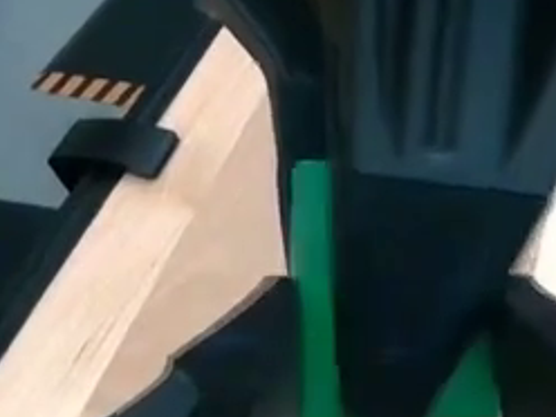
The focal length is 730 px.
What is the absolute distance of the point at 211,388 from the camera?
2.78 inches

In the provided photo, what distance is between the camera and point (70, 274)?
11.99 inches

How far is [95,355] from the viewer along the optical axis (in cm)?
27.9

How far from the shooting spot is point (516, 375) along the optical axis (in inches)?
3.59

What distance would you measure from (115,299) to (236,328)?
216mm

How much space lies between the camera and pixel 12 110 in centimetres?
172.5

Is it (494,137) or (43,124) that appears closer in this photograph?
(494,137)

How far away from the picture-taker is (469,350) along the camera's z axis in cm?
10.3

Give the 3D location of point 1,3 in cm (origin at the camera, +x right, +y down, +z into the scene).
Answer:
(-75.7, -56.5, 203.6)

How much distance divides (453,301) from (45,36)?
6.411 feet

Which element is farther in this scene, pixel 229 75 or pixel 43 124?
pixel 43 124

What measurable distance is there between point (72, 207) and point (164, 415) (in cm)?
27.6

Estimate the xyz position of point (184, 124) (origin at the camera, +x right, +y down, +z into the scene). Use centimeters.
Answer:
(-4.3, -4.0, 34.7)

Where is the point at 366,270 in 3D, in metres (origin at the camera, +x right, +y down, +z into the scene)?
(0.011, 0.008, 0.092)

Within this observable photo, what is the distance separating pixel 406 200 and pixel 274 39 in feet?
0.187

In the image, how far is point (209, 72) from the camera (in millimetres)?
367

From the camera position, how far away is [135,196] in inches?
12.81

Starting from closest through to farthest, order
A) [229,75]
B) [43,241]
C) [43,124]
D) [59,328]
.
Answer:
[59,328] < [43,241] < [229,75] < [43,124]

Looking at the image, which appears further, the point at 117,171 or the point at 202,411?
the point at 117,171

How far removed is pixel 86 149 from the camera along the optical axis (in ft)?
1.112

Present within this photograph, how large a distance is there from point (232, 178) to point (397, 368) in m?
0.227

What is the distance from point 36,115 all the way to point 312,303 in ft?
5.587

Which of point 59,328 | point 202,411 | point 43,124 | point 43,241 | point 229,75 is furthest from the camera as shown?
point 43,124
